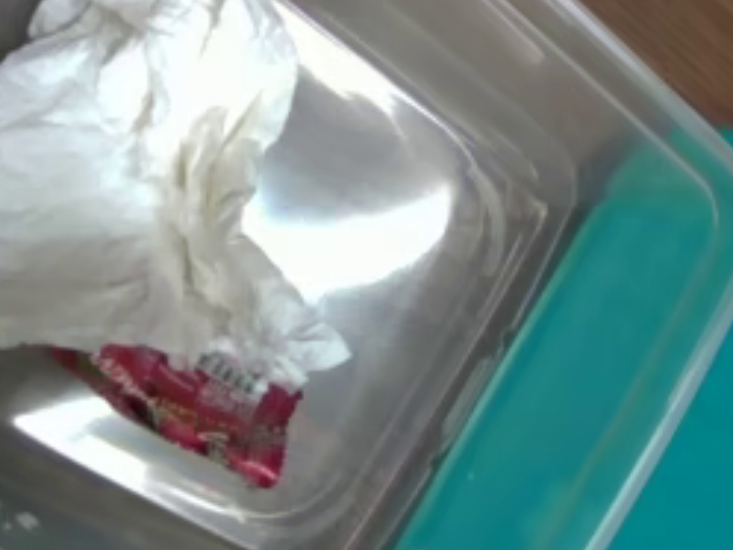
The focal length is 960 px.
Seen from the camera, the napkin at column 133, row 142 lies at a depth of 10 inches.
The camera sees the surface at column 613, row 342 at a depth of 12 inches.
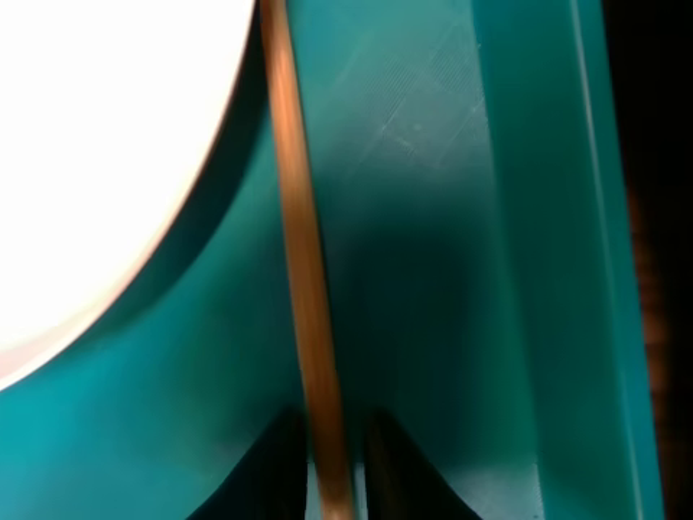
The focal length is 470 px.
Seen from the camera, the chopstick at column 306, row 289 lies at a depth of 4 inches.
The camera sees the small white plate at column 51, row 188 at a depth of 4 inches.
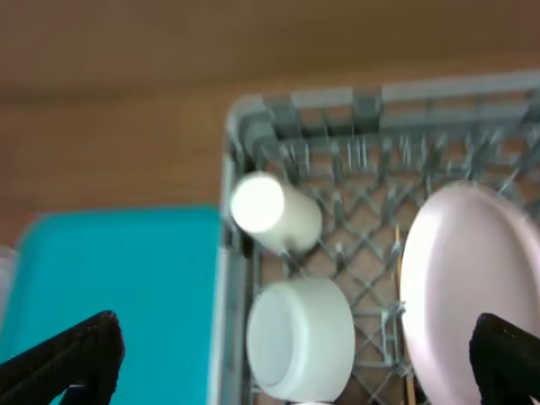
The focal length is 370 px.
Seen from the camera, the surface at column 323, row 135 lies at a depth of 17 inches.
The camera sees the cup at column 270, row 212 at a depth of 13 inches.
